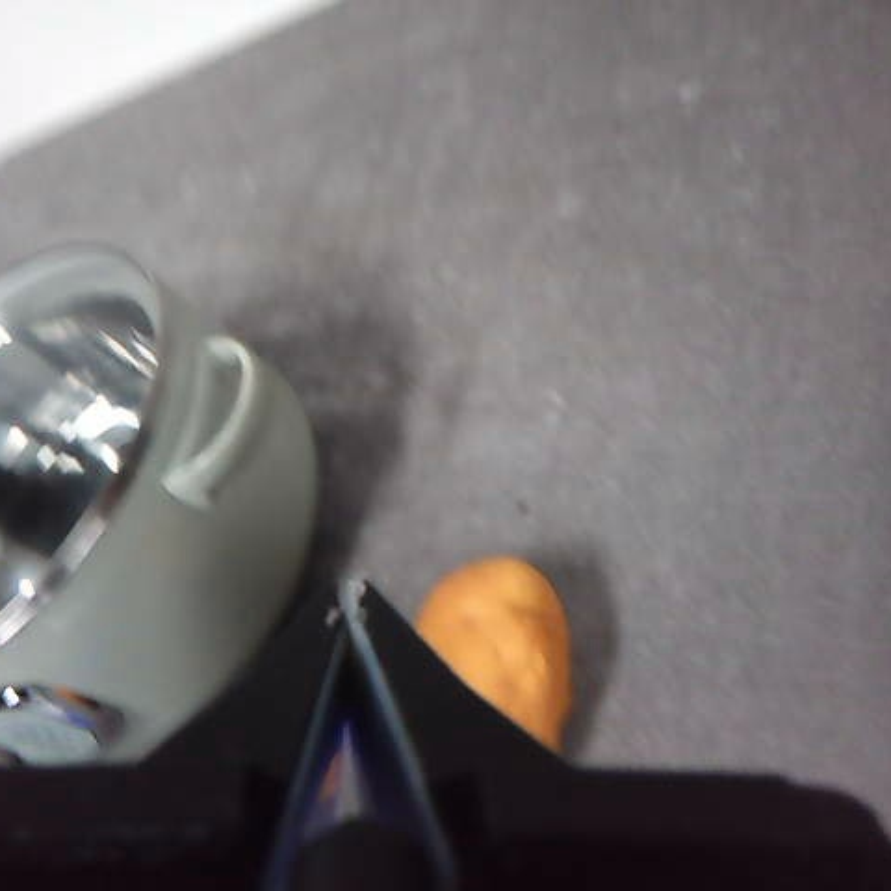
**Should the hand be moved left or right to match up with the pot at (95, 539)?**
left

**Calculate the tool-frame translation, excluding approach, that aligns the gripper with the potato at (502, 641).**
right: 56 mm; down: 105 mm

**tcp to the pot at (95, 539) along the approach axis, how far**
171 mm

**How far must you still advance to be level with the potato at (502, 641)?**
142 mm

